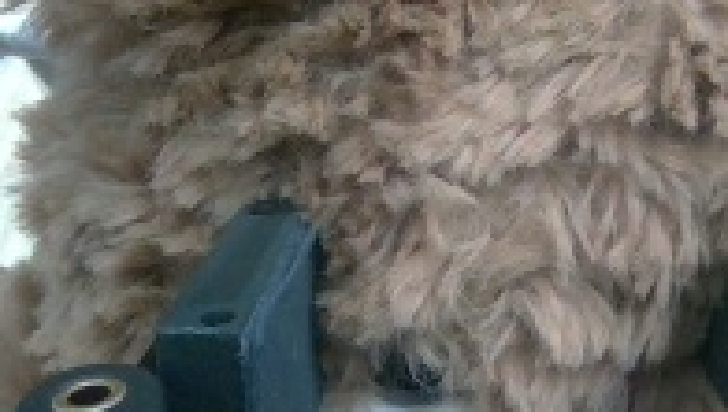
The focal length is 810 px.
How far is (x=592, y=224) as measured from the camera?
0.09 metres

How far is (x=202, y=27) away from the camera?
0.331ft

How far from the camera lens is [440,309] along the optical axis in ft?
0.31

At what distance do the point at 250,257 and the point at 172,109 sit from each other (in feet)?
0.09

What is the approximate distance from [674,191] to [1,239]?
0.37 metres

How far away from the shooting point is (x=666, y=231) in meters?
0.09

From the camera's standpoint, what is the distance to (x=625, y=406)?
94mm

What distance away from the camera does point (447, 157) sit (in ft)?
0.35

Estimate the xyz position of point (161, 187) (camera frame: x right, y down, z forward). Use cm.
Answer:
(-2.5, -0.2, 10.3)

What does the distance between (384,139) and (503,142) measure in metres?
0.02

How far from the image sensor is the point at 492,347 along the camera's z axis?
0.303 ft

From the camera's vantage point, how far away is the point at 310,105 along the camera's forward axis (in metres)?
0.10

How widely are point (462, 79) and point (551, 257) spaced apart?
0.02 metres

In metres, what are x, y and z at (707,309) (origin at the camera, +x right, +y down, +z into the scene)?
(0.042, 0.013, 0.094)

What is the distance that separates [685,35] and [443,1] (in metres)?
0.03

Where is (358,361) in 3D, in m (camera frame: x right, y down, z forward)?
(0.000, 0.018, 0.095)

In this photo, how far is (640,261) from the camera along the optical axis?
0.09 meters
